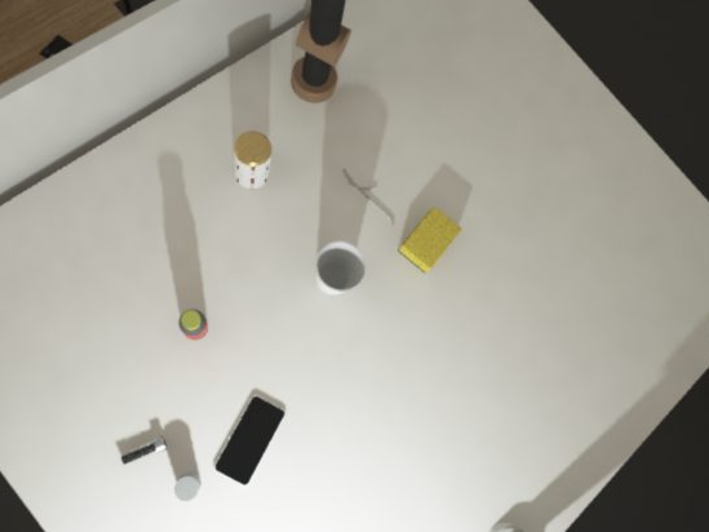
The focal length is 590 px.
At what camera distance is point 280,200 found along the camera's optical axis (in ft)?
3.710

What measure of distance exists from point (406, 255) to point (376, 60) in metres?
0.435

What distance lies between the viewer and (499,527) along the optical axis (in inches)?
41.28

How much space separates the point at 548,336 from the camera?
1173 mm

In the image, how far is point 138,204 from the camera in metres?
1.077

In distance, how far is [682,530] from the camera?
194.9 cm

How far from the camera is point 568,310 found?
119.4 centimetres

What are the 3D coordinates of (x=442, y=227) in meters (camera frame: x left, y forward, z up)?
(-0.172, 1.143, 0.075)

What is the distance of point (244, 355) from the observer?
1.053 meters

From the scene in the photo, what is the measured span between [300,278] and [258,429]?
280mm

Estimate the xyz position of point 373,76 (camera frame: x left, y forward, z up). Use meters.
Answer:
(-0.041, 1.232, 0.401)

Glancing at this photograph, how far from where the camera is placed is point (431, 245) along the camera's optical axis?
113.1 centimetres

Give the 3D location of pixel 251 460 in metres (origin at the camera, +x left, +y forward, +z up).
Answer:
(0.177, 1.008, -0.332)

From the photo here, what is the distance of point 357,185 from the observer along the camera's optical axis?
1162 mm

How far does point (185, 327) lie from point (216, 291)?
0.452ft
